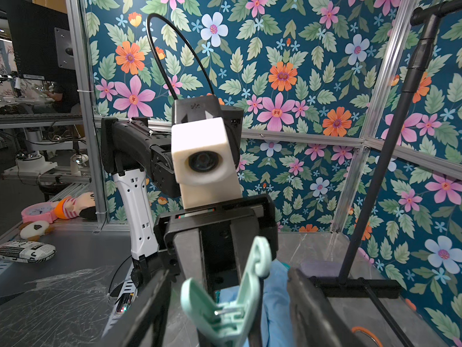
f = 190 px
What is the up/down distance the TCP must travel in the tool frame to align with the green clothespin at column 225, row 312 in inches?
Down: 0.5in.

